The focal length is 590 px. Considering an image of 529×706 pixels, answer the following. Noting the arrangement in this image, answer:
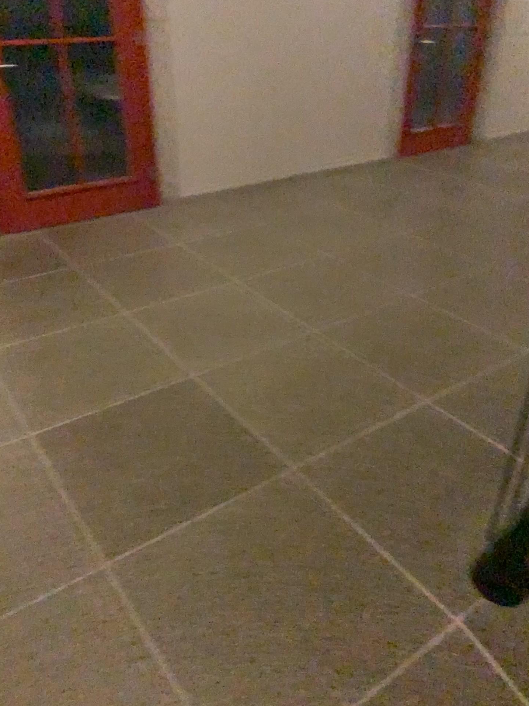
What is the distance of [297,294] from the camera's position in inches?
124

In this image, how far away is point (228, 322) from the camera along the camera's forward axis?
287cm

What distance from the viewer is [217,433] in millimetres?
2164

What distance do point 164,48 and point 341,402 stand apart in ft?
9.37

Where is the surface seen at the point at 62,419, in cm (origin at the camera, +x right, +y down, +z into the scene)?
(-76, 25, 221)

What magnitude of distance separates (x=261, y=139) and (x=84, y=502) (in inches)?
138

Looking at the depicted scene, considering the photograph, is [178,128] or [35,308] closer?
[35,308]

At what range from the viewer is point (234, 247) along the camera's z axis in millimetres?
3696

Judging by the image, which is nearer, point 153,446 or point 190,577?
point 190,577

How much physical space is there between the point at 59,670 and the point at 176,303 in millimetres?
1932

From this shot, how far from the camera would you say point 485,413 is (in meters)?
2.27

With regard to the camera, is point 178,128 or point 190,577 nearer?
point 190,577

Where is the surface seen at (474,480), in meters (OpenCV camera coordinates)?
(0.70, 0.42, 1.97)

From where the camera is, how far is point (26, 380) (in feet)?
7.95

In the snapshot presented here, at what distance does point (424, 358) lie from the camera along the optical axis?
8.53 ft

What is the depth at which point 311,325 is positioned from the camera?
2.85 m

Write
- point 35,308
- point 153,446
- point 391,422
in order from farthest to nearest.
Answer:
point 35,308 → point 391,422 → point 153,446

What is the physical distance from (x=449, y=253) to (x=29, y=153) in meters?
2.75

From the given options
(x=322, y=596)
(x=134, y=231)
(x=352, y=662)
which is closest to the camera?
(x=352, y=662)

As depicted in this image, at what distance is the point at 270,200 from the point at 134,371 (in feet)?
7.93

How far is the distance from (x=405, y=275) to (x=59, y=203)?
7.63ft

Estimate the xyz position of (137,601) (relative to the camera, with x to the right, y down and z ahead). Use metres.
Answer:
(-0.34, 0.66, 1.56)

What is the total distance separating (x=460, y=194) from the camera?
4.71 meters
